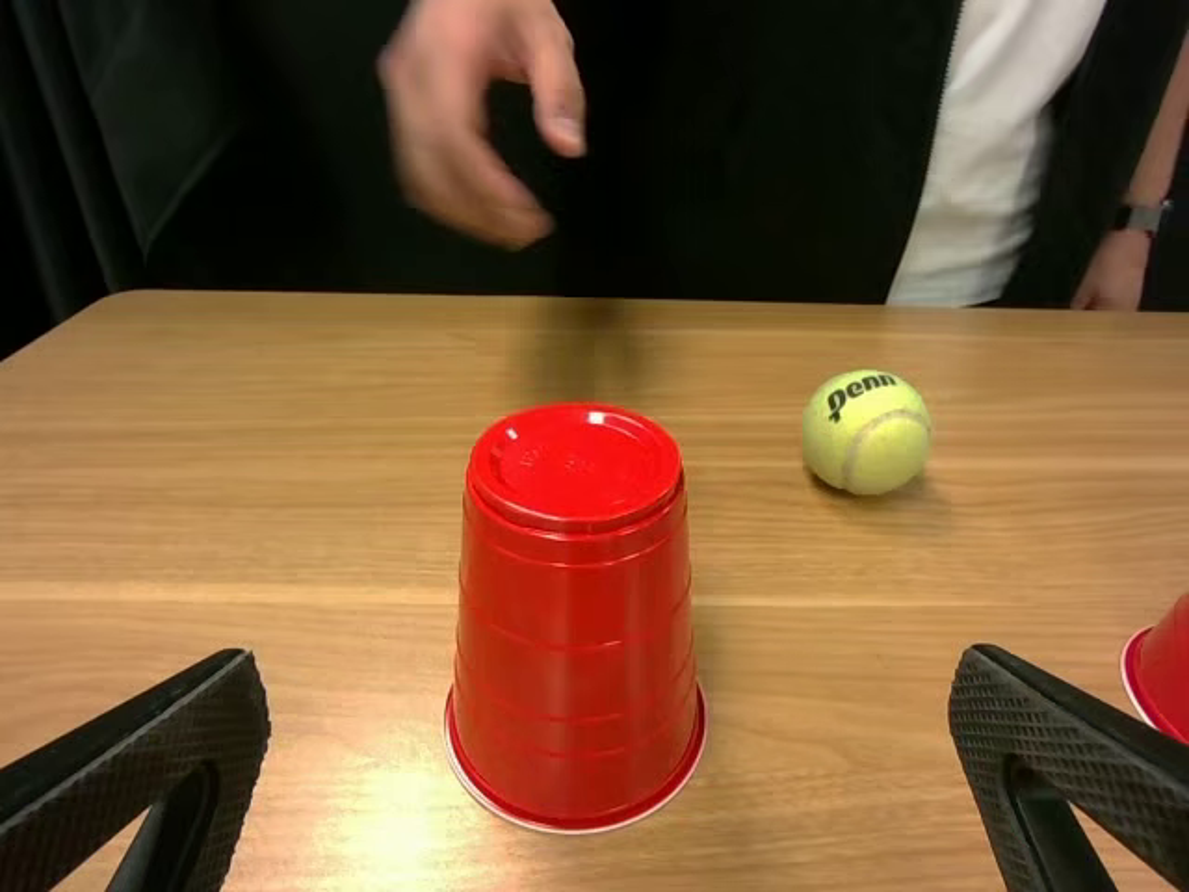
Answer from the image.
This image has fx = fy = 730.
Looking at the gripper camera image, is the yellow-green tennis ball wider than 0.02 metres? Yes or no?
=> Yes
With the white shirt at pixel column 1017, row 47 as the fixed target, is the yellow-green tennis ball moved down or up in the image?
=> Up
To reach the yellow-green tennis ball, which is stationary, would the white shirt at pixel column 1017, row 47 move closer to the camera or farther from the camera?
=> Closer
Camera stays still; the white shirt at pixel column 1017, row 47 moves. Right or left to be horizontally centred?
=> Left
